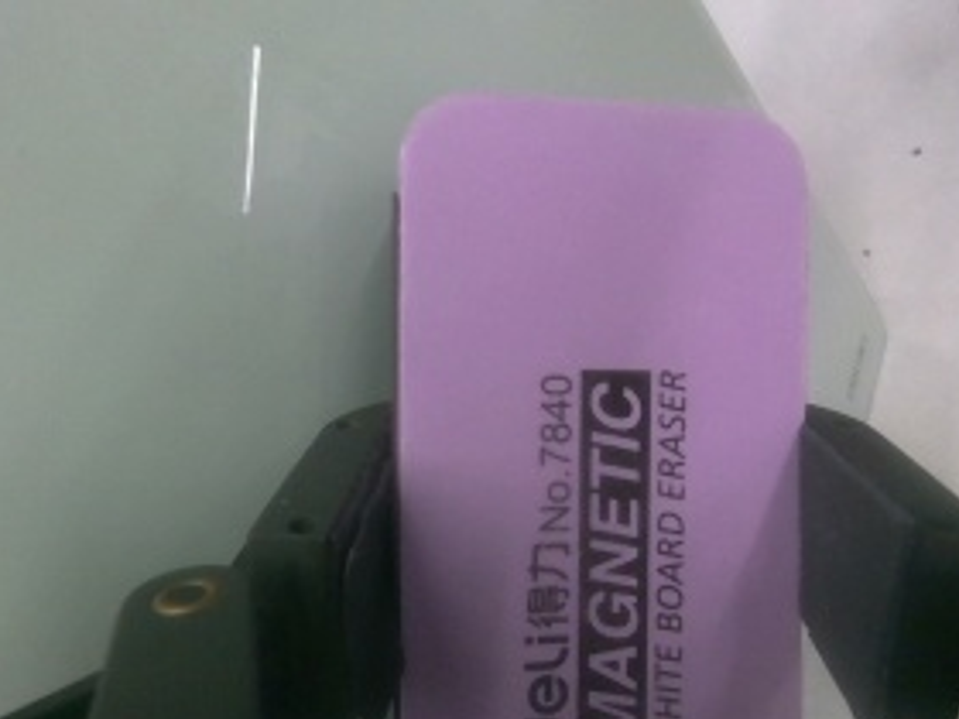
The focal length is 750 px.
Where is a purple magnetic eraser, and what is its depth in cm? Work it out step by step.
Position in the image: (601, 395)
Opposite edges: (398, 458), (795, 463)
Apparent span = sqrt((795 - 398)^2 + (463 - 458)^2) = 397 px
Physical span ≈ 4.4 cm
Distance = focal length * physical span / apparent span = 750 * 4.4 / 397 = 8.3 cm
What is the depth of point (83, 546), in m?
0.097
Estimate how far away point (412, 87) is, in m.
0.122
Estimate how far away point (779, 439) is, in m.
0.084
